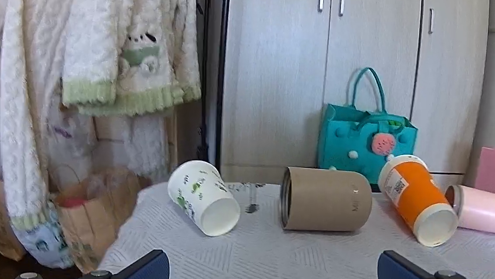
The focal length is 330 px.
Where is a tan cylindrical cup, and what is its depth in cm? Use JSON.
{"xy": [318, 199], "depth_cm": 36.6}
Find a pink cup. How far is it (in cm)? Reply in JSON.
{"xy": [483, 211], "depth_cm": 40.5}
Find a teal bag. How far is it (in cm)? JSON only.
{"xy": [347, 132], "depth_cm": 92.4}
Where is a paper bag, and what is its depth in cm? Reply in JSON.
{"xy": [94, 207], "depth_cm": 89.9}
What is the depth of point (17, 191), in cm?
66.4
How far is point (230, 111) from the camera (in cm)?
106.6
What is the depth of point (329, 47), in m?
1.019
